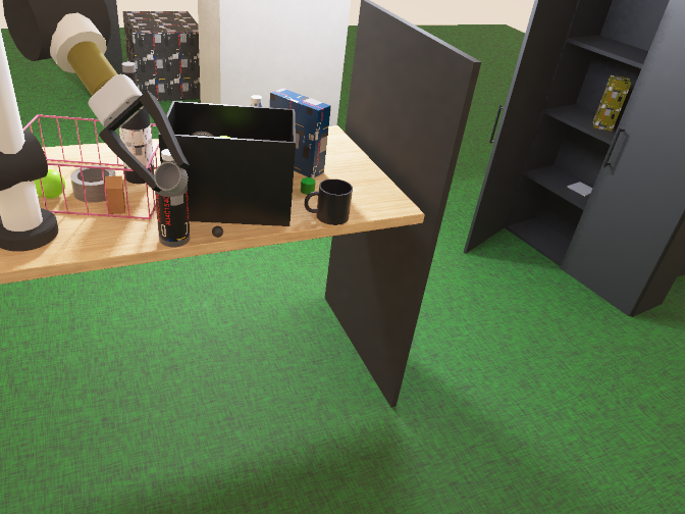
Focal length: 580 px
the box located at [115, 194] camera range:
4.4ft
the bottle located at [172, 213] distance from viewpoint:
4.1ft
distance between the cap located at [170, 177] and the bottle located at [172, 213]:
1.5ft
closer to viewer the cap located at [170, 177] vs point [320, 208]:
the cap located at [170, 177]
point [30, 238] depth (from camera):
4.0ft
